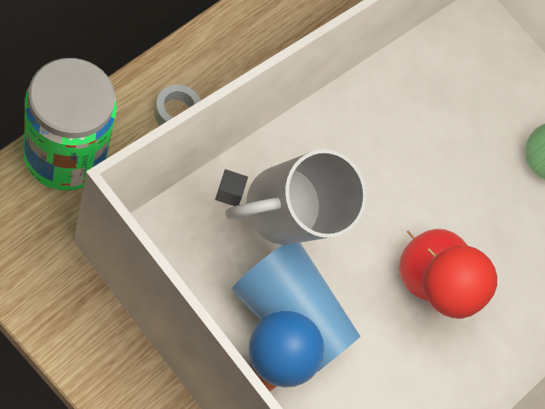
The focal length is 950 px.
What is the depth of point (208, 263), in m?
0.937
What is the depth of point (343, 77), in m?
1.057
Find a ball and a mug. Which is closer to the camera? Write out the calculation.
Ball: at (286, 348), depth ~ 80.6 cm
Mug: at (313, 198), depth ~ 88.9 cm
Compare the depths: 80.6 < 88.9
Closer to the camera: ball
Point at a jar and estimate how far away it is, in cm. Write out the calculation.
Location: (67, 122)
Opposite edges: (25, 123), (112, 125)
Apparent size = sqrt((112 - 25)**2 + (125 - 123)**2) = 87 px
Physical size ~ 7.6 cm
Depth = focal length * physical size / apparent size = 950 * 7.6 / 87 = 83.0 cm
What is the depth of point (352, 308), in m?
0.957
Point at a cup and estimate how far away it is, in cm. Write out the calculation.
Location: (297, 293)
Opposite edges: (261, 260), (337, 355)
Apparent size = sqrt((337 - 261)**2 + (355 - 260)**2) = 122 px
Physical size ~ 11.0 cm
Depth = focal length * physical size / apparent size = 950 * 11.0 / 122 = 85.7 cm
